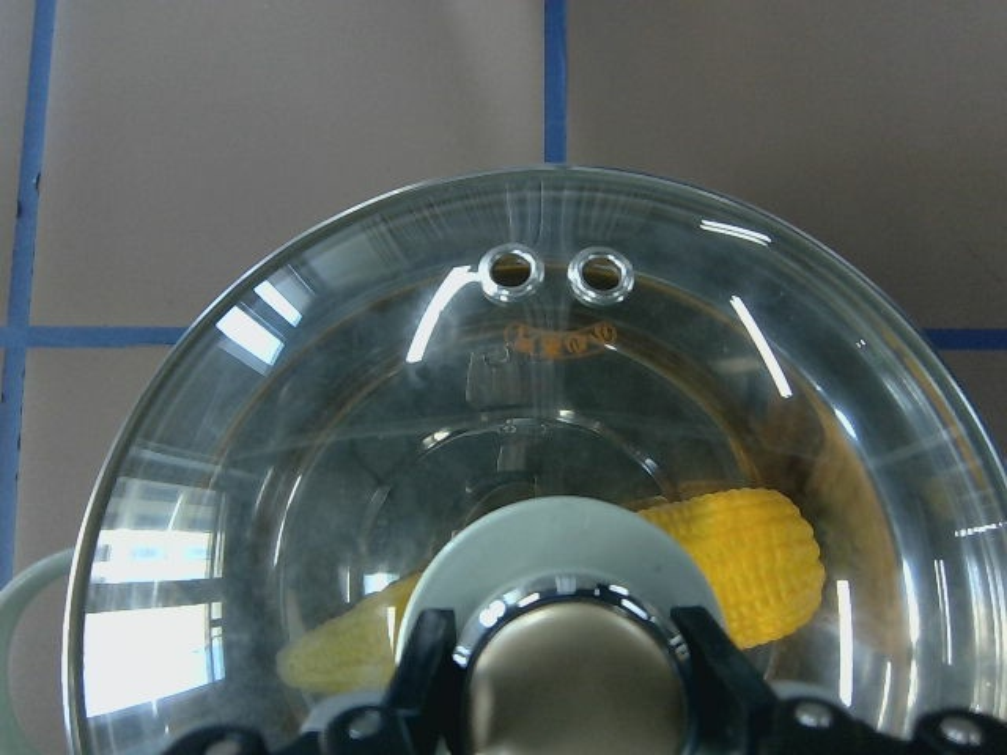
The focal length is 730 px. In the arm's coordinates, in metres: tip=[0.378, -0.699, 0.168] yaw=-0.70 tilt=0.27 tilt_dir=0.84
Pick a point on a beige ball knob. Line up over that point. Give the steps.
Beige ball knob: at (567, 669)
Going straight down, the gripper lands at: (562, 645)
Gap right in the picture ≈ -0.001 m
Gap up in the picture ≈ 0.002 m
Picture right, in the arm's axes = (cos(yaw), sin(yaw)) = (cos(-0.70), sin(-0.70)) = (0.765, -0.644)
Picture up, in the arm's axes = (-sin(yaw), cos(yaw)) = (0.644, 0.765)
Move = gap right × picture right + gap up × picture up = -0.001 × (0.765, -0.644) + 0.002 × (0.644, 0.765) = (0.001, 0.002) m
Target = tip + move = (0.378, -0.699) + (0.001, 0.002) = (0.379, -0.697) m
Distance to move = √(0.001² + 0.002²) = 0.002 m
Lined up to begin with (within 0.02 m)? 0.002 < 0.02, so yes
